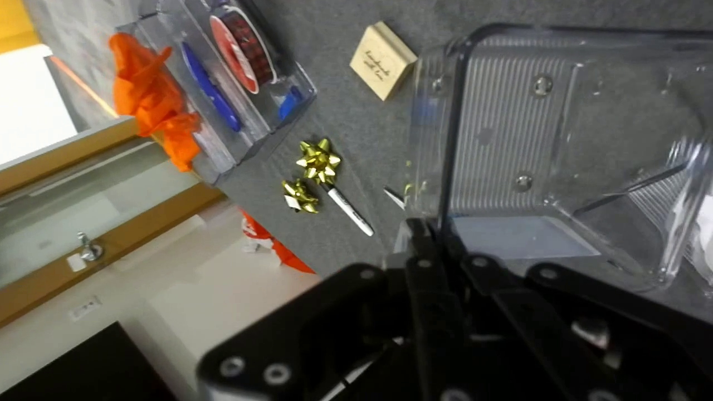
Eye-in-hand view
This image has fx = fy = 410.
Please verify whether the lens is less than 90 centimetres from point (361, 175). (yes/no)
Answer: Yes.
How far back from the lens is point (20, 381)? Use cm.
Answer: 131 centimetres.
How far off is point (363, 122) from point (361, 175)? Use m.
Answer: 0.08 metres.
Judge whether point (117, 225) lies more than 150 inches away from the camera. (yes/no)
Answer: No.
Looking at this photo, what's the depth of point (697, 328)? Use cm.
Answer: 10 centimetres.
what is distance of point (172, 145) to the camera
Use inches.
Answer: 24 inches.
